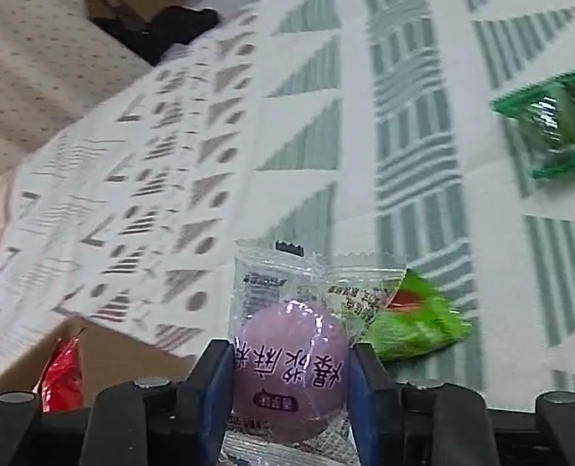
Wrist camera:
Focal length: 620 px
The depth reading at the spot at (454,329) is 263 millimeters.
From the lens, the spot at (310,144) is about 414 millimeters away.
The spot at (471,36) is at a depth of 363 millimeters.
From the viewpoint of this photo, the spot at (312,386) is 123 millimeters away.
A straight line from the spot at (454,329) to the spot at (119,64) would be 843 millimeters long.
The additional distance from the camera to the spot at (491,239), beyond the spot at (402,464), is 187 millimeters.
